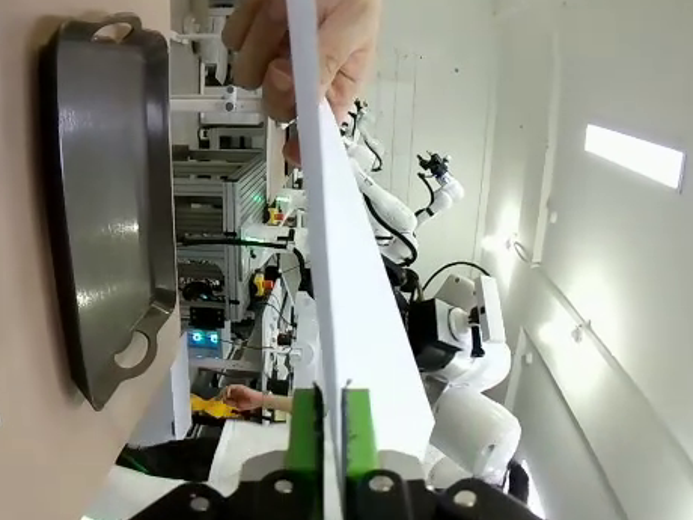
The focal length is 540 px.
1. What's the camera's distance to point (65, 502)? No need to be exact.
Approximately 48 cm.
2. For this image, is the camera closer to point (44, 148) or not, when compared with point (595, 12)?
yep
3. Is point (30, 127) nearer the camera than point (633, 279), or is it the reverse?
It's point (30, 127).
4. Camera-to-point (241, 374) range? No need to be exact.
Somewhere near 282 cm.
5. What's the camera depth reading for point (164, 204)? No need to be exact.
That's 73 cm.
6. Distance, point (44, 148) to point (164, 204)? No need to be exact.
Approximately 29 cm.
